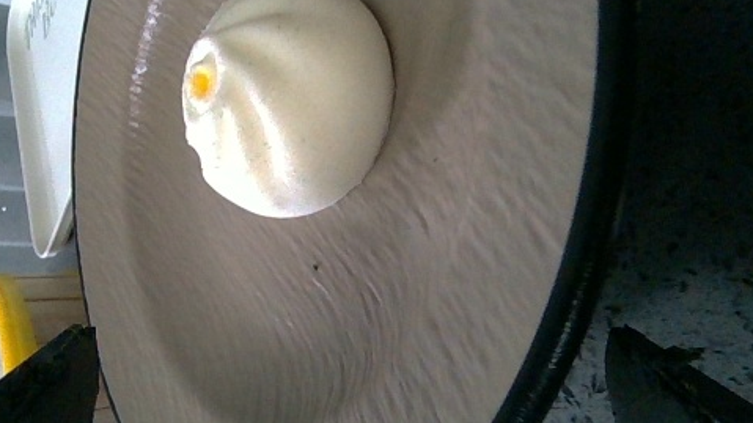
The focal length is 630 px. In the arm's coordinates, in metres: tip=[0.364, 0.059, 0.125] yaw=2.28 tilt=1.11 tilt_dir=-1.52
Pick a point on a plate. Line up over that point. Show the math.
Plate: at (442, 293)
Going straight down, the gripper lands at: (422, 335)
Gap right in the image ≈ 0.002 m
Gap up in the image ≈ 0.007 m
Image right, in the arm's axes = (cos(yaw), sin(yaw)) = (cos(2.28), sin(2.28)) = (-0.651, 0.759)
Image up, in the arm's axes = (-sin(yaw), cos(yaw)) = (-0.759, -0.651)
Move = gap right · image right + gap up · image up = 0.002 · (-0.651, 0.759) + 0.007 · (-0.759, -0.651) = (-0.007, -0.003) m
Target = tip + move = (0.364, 0.059) + (-0.007, -0.003) = (0.357, 0.056) m
Length of the move = √((-0.007)² + (-0.003)²) = 0.008 m
Lined up already (within 0.02 m)? 0.008 < 0.02, so yes
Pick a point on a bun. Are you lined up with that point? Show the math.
Bun: at (288, 98)
Going straight down, the gripper lands at: (422, 335)
Gap right in the image ≈ -0.028 m
Gap up in the image ≈ 0.045 m
Image right, in the arm's axes = (cos(yaw), sin(yaw)) = (cos(2.28), sin(2.28)) = (-0.651, 0.759)
Image up, in the arm's axes = (-sin(yaw), cos(yaw)) = (-0.759, -0.651)
Move = gap right · image right + gap up · image up = -0.028 · (-0.651, 0.759) + 0.045 · (-0.759, -0.651) = (-0.016, -0.051) m
Target = tip + move = (0.364, 0.059) + (-0.016, -0.051) = (0.348, 0.008) m
Length of the move = √((-0.016)² + (-0.051)²) = 0.053 m
Lined up (within 0.02 m)? 0.053 ≥ 0.02, so no
